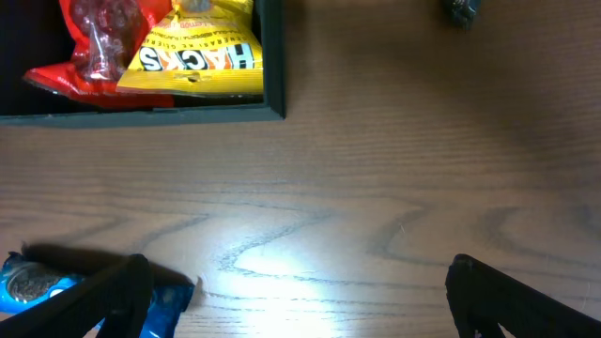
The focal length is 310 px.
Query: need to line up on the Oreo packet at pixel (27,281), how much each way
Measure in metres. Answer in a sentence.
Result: The planar move that aligns the end effector with the Oreo packet at pixel (27,281) is 0.233 m left and 0.126 m down.
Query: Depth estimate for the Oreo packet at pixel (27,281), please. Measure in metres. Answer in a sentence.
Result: The distance between the lens and the Oreo packet at pixel (27,281) is 0.260 m.
